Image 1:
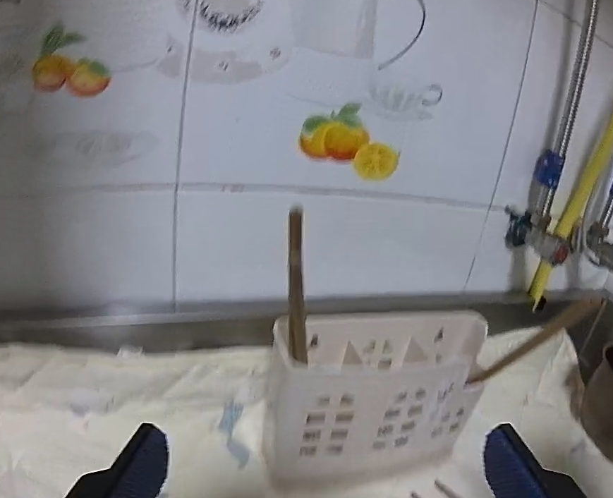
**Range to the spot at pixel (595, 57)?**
16.4 inches.

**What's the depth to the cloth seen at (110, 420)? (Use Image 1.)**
13.8 inches.

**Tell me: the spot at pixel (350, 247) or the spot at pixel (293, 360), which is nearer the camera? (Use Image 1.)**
The spot at pixel (293, 360).

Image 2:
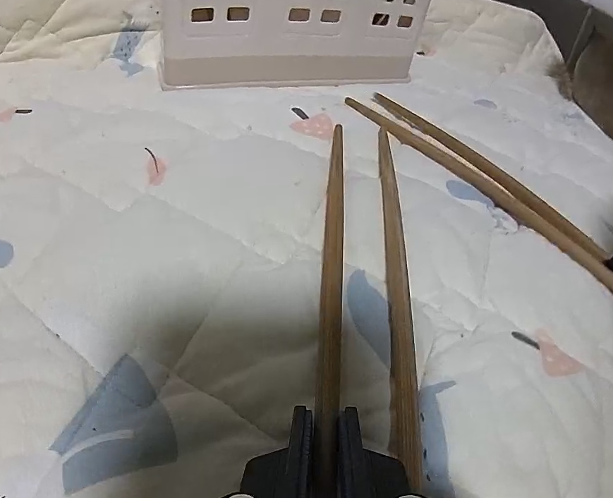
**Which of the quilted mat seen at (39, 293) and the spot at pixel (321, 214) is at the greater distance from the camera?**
The spot at pixel (321, 214).

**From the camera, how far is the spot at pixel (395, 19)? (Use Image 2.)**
11.1 inches.

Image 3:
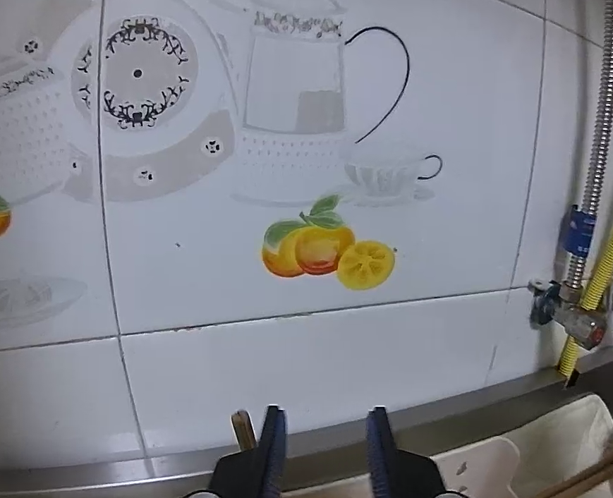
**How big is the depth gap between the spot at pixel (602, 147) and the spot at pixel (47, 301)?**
2.4 inches.

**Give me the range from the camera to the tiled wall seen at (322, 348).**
12.6 inches.

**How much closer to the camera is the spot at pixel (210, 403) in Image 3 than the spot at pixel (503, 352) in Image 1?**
8.0 inches.

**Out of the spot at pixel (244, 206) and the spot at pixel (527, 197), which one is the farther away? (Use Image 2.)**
The spot at pixel (527, 197).

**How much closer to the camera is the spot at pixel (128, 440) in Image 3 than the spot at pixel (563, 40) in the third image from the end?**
4.2 inches.

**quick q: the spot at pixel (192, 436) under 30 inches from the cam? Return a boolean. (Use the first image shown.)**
True

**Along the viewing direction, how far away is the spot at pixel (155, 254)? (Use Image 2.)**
6.5 inches.

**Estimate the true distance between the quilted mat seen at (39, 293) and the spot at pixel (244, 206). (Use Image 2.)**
3.7 inches.

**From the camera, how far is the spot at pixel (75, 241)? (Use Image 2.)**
6.5 inches.

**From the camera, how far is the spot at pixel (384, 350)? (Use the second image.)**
5.7 inches.

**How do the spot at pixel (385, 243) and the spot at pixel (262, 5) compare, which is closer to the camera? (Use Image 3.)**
The spot at pixel (262, 5).

